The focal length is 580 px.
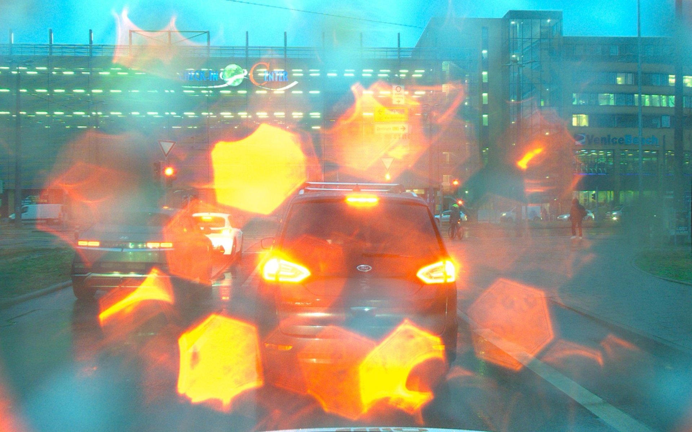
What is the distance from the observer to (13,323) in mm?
7918

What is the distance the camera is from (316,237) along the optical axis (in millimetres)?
4789

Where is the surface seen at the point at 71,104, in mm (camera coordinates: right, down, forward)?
(-38379, -14064, 79703)

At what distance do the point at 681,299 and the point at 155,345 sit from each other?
854 centimetres

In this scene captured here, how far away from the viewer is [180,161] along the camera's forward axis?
2574 cm

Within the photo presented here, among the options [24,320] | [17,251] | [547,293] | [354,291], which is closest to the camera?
[354,291]

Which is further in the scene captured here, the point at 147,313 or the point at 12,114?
the point at 12,114

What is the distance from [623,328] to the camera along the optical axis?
7.86m

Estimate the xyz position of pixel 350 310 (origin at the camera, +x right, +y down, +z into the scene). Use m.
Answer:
(-0.01, 0.75, 4.67)

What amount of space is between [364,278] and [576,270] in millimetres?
10064

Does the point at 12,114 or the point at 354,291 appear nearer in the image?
the point at 354,291

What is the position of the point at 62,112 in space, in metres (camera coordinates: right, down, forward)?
(-39.56, -13.08, 79.61)

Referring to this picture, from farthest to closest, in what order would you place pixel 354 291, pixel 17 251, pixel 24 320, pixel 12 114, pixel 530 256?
1. pixel 12 114
2. pixel 17 251
3. pixel 530 256
4. pixel 24 320
5. pixel 354 291

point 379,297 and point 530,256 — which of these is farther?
point 530,256

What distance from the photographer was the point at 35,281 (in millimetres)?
11666

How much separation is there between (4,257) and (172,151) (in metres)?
9.05

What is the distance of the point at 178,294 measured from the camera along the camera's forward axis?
9.91 m

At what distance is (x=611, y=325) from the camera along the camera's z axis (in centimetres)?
812

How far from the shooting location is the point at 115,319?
31.1 feet

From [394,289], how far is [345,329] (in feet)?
1.62

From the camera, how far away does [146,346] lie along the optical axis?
31.3 ft

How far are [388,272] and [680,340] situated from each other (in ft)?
14.2

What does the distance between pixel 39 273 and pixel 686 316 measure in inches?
503
